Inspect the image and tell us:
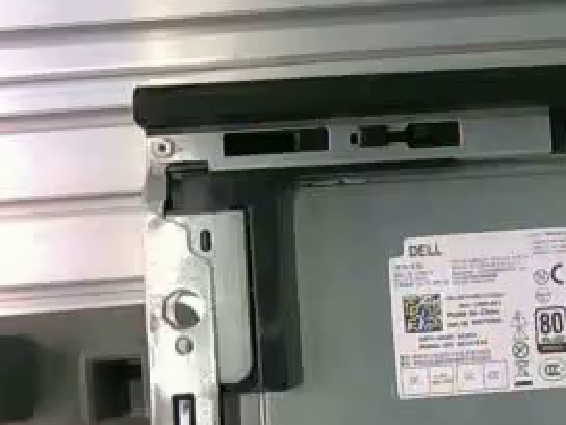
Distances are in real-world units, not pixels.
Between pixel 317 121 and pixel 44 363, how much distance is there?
220mm

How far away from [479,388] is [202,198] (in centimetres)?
8.7

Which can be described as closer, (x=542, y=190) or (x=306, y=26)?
(x=542, y=190)

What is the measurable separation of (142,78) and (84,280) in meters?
0.097

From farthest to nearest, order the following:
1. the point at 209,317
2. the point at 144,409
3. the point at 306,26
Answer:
the point at 306,26, the point at 144,409, the point at 209,317

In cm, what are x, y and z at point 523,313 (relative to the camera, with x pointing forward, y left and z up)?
(21.2, -6.4, -2.7)

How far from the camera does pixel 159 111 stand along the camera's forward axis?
21.7cm

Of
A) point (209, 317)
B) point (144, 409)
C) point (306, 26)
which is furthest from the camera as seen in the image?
point (306, 26)

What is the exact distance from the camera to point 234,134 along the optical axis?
218mm

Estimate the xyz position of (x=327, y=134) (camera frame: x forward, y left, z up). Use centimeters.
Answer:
(21.6, -1.2, 2.0)

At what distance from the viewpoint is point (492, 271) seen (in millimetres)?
215

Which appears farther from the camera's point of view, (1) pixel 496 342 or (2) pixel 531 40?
(2) pixel 531 40

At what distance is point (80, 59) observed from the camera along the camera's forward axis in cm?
40.9

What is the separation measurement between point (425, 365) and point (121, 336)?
0.200m

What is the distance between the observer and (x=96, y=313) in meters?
0.383

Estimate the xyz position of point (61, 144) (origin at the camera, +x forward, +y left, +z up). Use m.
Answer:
(0.404, 0.101, 0.030)

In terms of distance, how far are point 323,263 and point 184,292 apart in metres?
0.037

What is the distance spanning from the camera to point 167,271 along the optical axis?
211 millimetres

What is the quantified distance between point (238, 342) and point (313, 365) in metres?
0.022

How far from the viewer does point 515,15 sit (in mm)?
390

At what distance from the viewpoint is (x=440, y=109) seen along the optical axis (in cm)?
21.3

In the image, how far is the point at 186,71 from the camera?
15.85 inches

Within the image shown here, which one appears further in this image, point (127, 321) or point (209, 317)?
point (127, 321)
